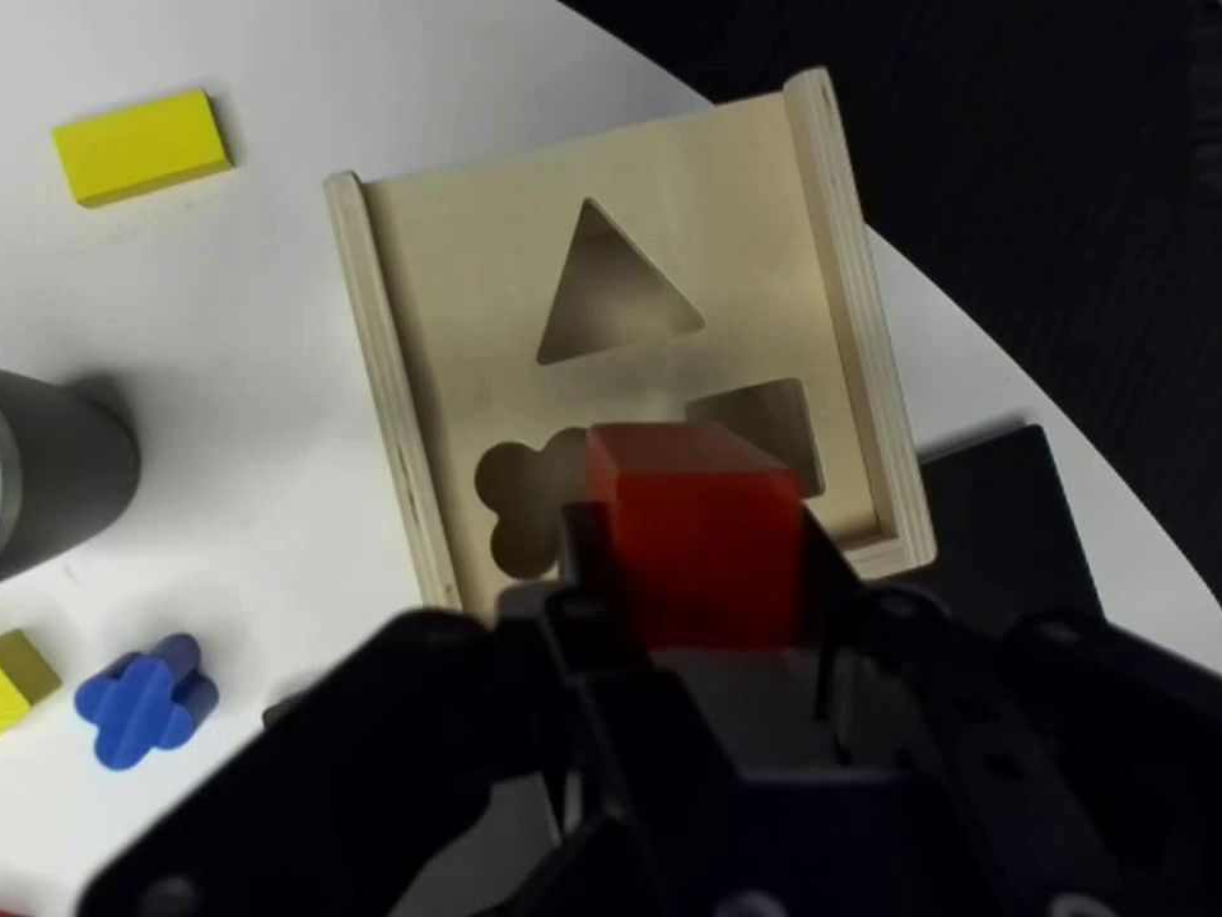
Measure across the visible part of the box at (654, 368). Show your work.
True size ≈ 14.0 cm
Edges: (382, 432), (884, 314)
Apparent size = √((884 - 382)² + (432 - 314)²) = 516 px
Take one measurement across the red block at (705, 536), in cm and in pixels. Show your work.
True size ≈ 3.1 cm
Edges: (609, 536), (803, 536)
Apparent size = 803 - 609 = 194 px
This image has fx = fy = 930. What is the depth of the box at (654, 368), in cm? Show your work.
Distance from the camera = focal length × true size / apparent size = 930 × 14.0 / 516 = 25.2 cm
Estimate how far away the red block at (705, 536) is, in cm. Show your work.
Distance from the camera = focal length × true size / apparent size = 930 × 3.1 / 194 = 14.9 cm
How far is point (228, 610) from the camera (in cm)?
37.5
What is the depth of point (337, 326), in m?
0.375
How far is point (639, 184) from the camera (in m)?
0.257
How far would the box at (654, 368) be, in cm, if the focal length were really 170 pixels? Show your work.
Distance from the camera = focal length × true size / apparent size = 170 × 14.0 / 516 = 4.6 cm
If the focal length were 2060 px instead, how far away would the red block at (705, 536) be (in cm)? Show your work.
Distance from the camera = focal length × true size / apparent size = 2060 × 3.1 / 194 = 32.9 cm
